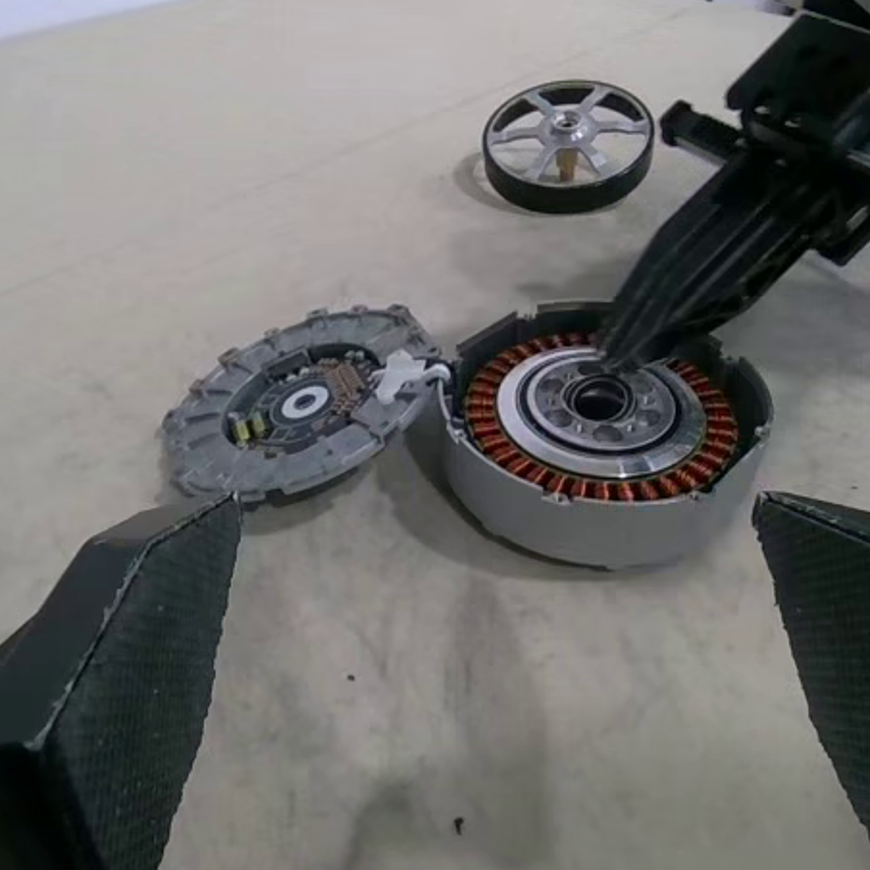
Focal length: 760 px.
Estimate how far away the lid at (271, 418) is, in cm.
23.0
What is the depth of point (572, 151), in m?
0.337
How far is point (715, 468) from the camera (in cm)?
19.3
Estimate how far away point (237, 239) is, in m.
0.346
